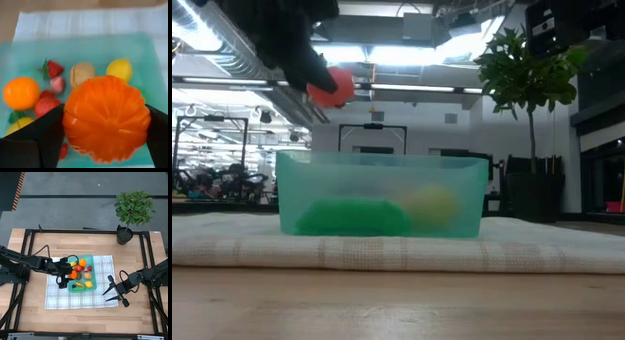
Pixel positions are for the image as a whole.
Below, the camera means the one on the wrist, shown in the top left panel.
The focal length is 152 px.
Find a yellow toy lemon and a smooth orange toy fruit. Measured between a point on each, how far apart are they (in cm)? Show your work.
Yellow toy lemon: at (119, 70), depth ≈ 24.5 cm
Smooth orange toy fruit: at (20, 92), depth ≈ 22.3 cm
Offset across the image ≈ 15.5 cm
Depth offset = 24.5 - 22.3 = 2.2 cm
Straight-line distance = √(offset across the image² + depth offset²) = √(15.5² + 2.2²) = 15.7 cm
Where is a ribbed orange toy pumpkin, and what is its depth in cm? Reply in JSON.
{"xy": [105, 118], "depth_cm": 7.6}
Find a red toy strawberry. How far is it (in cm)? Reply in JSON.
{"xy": [54, 69], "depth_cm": 26.5}
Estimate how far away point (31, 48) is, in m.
0.257
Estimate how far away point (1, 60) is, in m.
0.248
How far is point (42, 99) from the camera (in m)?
0.228
